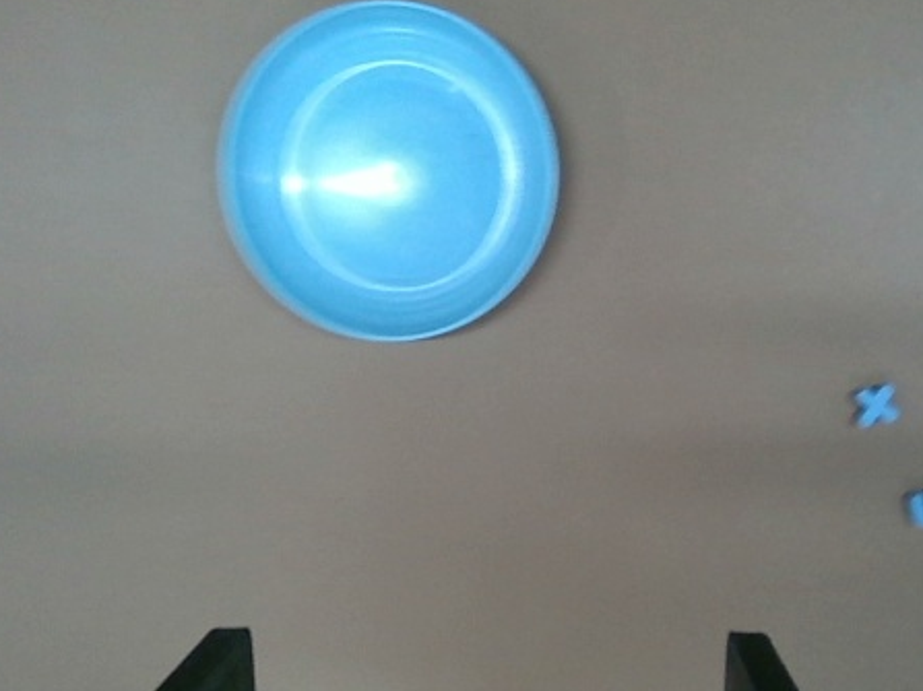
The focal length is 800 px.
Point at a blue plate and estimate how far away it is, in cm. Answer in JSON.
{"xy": [393, 168], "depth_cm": 49.4}
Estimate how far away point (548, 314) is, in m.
0.512
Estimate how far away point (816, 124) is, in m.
0.491
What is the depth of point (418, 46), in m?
0.474
